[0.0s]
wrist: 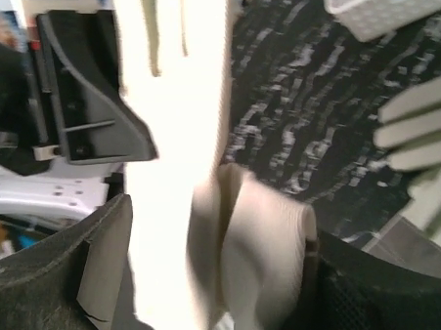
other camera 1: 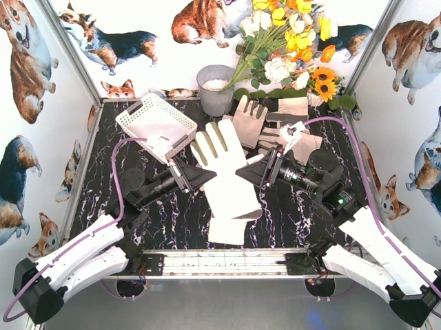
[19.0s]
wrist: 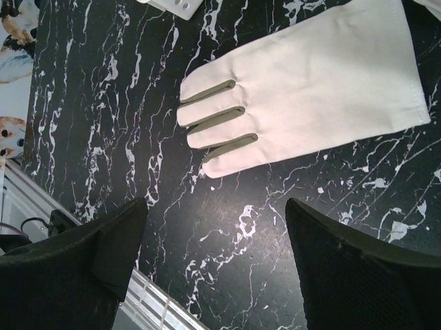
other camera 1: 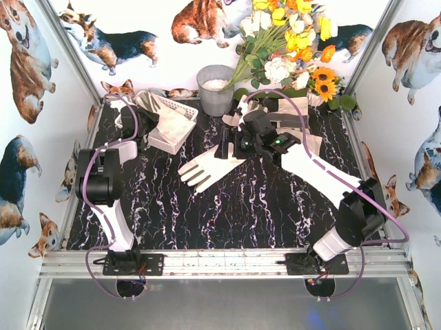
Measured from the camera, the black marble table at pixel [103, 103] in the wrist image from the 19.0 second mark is 45 cm away.
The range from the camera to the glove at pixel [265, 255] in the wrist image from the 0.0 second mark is 10 cm.
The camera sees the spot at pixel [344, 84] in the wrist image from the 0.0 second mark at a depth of 53 cm.
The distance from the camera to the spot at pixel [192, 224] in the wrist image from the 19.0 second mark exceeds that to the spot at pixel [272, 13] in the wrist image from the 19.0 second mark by 9 cm.
